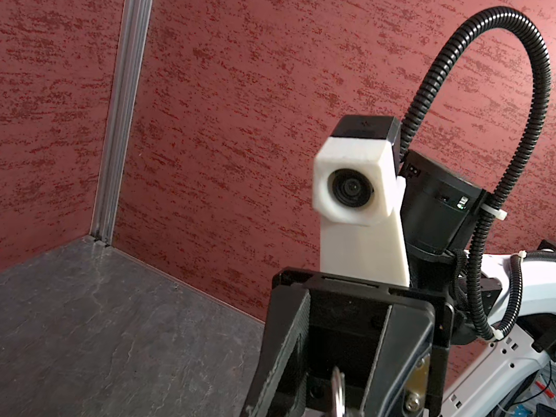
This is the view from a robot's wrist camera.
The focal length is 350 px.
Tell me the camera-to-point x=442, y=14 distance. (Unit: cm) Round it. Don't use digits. sixty centimetres
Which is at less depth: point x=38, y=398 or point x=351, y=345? point x=351, y=345
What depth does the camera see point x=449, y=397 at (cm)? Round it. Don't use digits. forty-three centimetres
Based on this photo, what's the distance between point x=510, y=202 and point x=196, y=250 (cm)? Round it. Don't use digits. seventy-one centimetres
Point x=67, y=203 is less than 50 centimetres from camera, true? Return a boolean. false
